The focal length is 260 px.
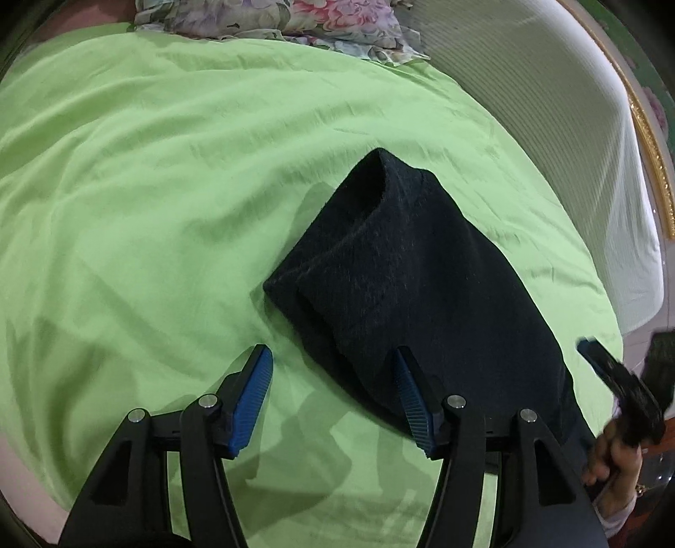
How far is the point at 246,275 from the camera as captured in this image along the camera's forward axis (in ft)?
0.436

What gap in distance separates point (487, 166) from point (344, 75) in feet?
0.818

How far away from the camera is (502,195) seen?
0.318 meters

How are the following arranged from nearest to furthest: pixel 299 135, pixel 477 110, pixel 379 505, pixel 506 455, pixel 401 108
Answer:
pixel 506 455 < pixel 379 505 < pixel 299 135 < pixel 401 108 < pixel 477 110

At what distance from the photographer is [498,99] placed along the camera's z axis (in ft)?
1.223

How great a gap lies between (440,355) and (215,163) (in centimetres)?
19.1

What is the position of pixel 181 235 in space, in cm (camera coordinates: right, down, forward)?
(-8.3, -2.6, 12.3)

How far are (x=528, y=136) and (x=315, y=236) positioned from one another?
0.575 meters

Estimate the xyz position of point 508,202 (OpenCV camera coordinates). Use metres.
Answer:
(0.271, -0.124, 0.321)

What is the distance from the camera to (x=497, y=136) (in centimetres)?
38.2

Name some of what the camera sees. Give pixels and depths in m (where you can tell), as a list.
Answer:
- dark pants (404,269)
- green bedsheet (168,189): 0.127 m

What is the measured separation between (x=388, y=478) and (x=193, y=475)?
0.426 feet

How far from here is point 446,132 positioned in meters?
0.297

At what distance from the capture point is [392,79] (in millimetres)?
301

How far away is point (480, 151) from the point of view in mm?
332

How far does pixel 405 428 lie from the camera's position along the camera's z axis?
0.139 m

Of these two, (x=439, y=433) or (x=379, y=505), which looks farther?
(x=379, y=505)

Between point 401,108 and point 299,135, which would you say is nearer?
point 299,135
